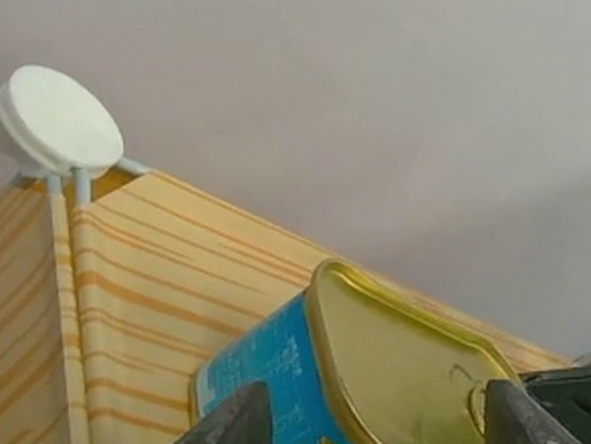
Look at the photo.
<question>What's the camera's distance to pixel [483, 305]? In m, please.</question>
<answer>Depth: 0.663 m.</answer>
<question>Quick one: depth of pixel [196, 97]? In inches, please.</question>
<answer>I'd say 16.7 in.</answer>
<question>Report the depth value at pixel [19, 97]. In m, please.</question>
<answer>Its depth is about 0.223 m.</answer>
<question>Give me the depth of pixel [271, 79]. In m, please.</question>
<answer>Pixel [271, 79] sits about 0.428 m away.</answer>
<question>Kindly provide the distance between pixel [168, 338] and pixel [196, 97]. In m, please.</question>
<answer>It's about 0.235 m.</answer>
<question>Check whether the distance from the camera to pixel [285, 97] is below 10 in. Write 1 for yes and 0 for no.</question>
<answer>0</answer>
